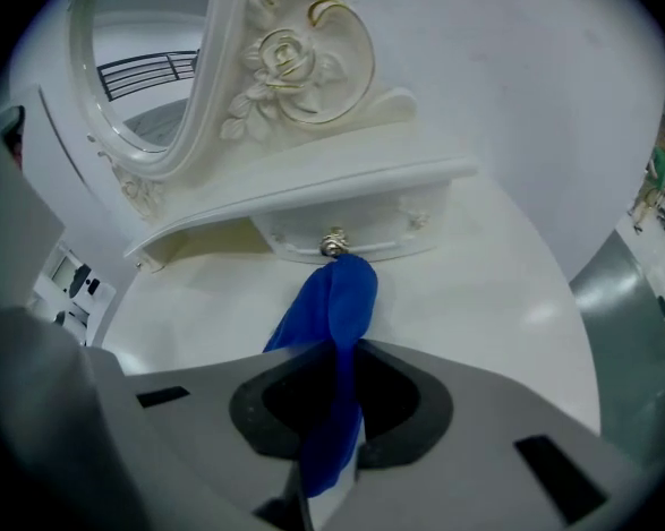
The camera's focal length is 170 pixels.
In camera coordinates, the small drawer knob near (333, 245) has a depth of 12.6 cm.
The distance between the lens and the blue cloth near (350, 299) is 10.9 cm.
Measured from the camera, point (216, 208) is 12.9 cm away.
Point (312, 223) is at a depth of 13.1 cm.
Of point (375, 257) and point (344, 336), the more distant from the viewpoint is point (375, 257).
The image puts point (433, 118) at a depth of 15.0 cm.
Point (416, 127) lies at roughly 13.4 cm from the camera.
Looking through the camera, point (427, 311) is about 11.9 cm away.
